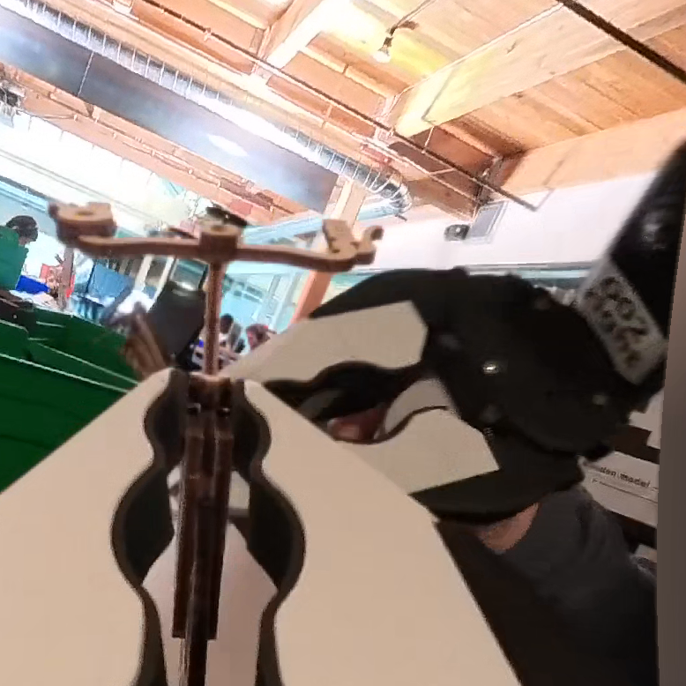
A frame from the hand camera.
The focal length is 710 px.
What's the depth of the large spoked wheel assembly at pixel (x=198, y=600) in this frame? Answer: 13.4 cm
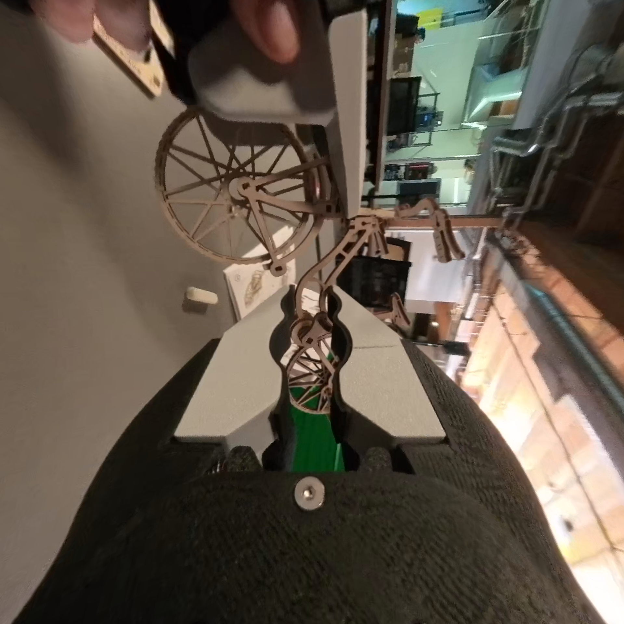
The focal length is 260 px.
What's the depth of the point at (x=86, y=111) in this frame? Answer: 12.3 cm
